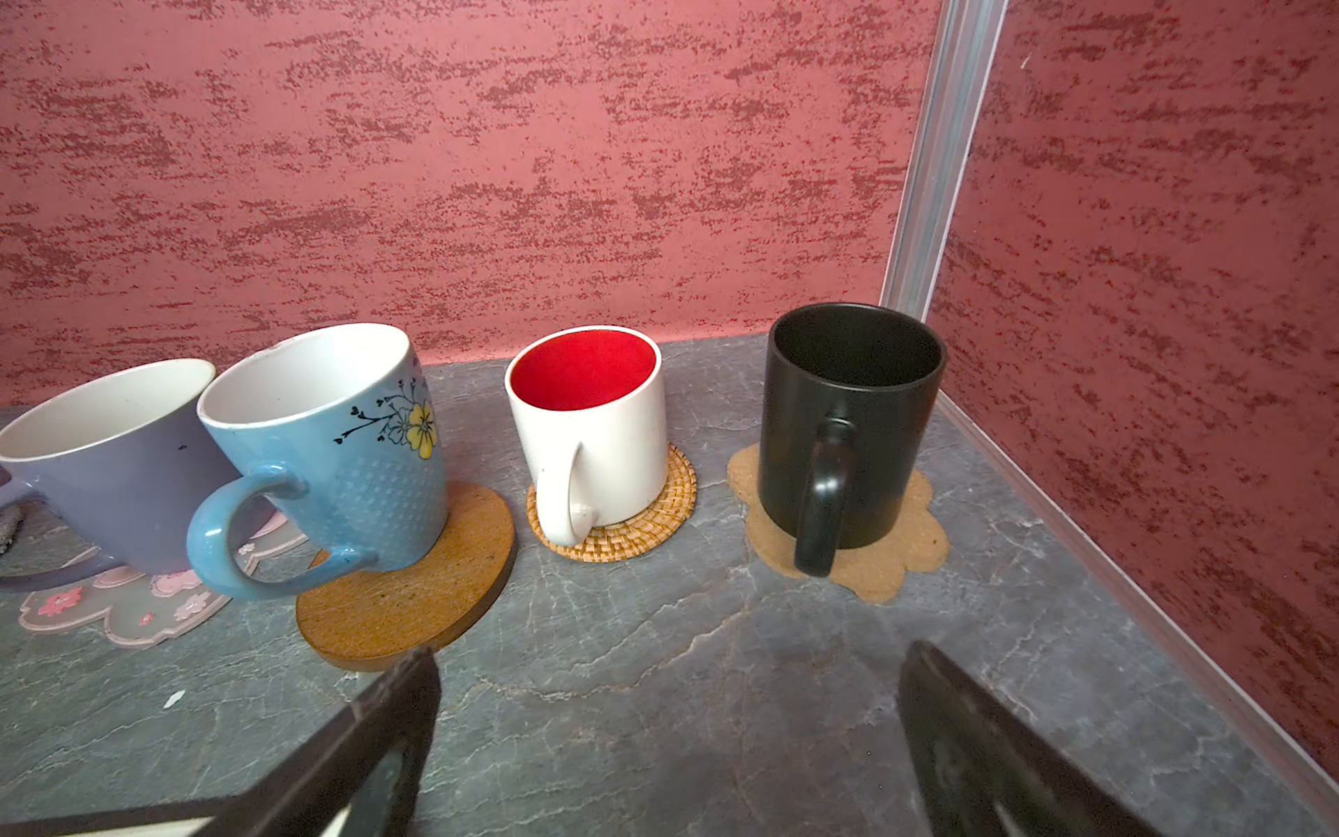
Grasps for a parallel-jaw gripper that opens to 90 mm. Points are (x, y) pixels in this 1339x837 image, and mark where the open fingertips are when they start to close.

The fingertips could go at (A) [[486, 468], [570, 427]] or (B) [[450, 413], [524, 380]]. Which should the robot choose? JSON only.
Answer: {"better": "A", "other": "misses"}

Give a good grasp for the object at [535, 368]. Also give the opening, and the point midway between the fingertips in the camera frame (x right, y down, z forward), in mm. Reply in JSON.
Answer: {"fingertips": [[512, 450], [676, 414]], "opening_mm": 90, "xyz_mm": [-35, 11, 256]}

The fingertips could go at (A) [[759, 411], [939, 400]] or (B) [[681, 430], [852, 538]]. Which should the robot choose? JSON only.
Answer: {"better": "A", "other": "slips"}

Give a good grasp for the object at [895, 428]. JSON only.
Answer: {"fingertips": [[757, 380], [941, 418]]}

